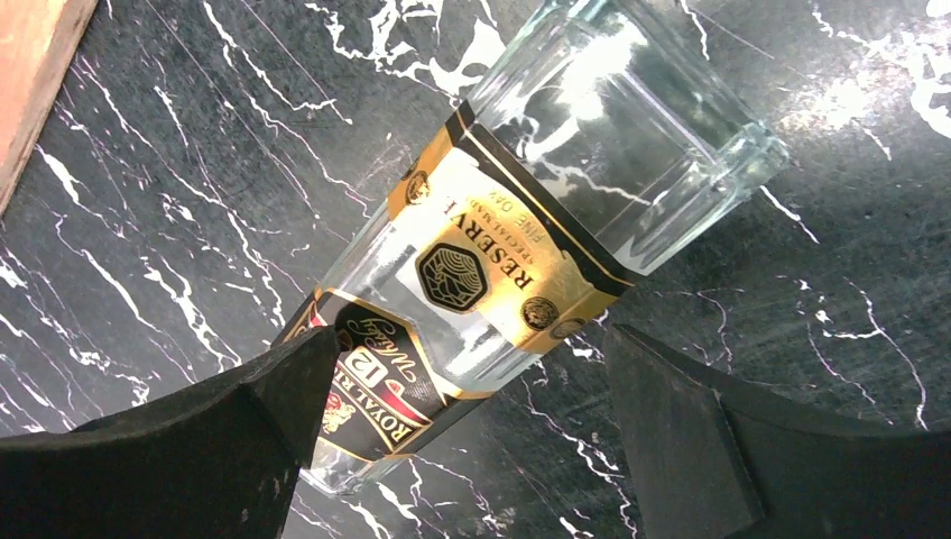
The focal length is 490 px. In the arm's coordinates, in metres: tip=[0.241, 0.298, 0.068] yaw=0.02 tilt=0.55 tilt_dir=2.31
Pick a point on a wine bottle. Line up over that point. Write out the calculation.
Wine bottle: at (628, 135)
Where the gripper would land: (470, 336)
Offset right in the image ≈ 0.039 m
Offset up in the image ≈ 0.063 m
Image right, in the arm's axes = (cos(yaw), sin(yaw)) = (cos(0.02), sin(0.02)) = (1.000, 0.020)
Image up, in the arm's axes = (-sin(yaw), cos(yaw)) = (-0.020, 1.000)
Move = offset right * image right + offset up * image up = 0.039 * (1.000, 0.020) + 0.063 * (-0.020, 1.000) = (0.038, 0.064) m
New position = tip + move = (0.241, 0.298) + (0.038, 0.064) = (0.279, 0.362) m
Distance to move = sqrt(0.038^2 + 0.064^2) = 0.074 m
Lined up to begin with (within 0.02 m)? 0.074 >= 0.02, so no
